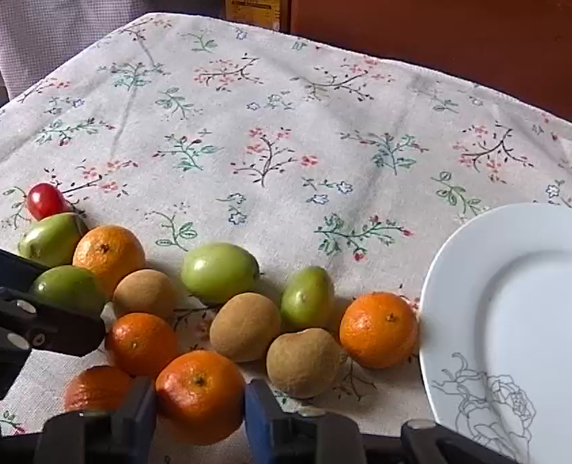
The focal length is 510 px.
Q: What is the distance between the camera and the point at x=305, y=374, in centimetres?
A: Approximately 18.8 centimetres
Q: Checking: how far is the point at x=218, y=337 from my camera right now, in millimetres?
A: Approximately 202 millimetres
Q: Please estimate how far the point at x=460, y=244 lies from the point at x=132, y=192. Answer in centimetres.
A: Approximately 18.3 centimetres
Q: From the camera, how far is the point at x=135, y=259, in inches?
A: Approximately 8.8 inches
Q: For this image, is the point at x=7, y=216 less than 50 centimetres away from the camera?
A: Yes
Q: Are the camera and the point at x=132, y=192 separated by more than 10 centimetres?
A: Yes
